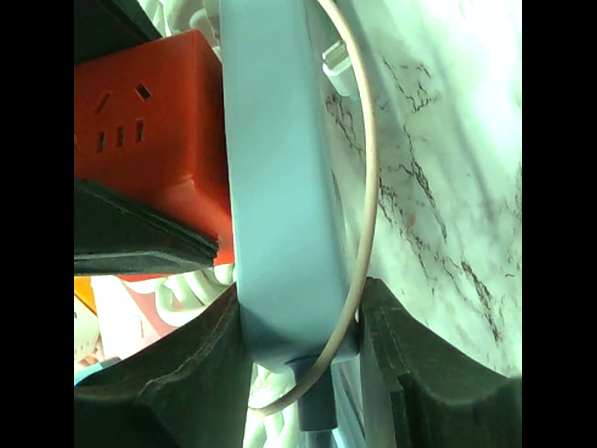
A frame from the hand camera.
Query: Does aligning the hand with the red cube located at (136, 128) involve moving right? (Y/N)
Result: N
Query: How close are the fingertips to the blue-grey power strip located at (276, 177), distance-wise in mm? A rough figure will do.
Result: 40mm
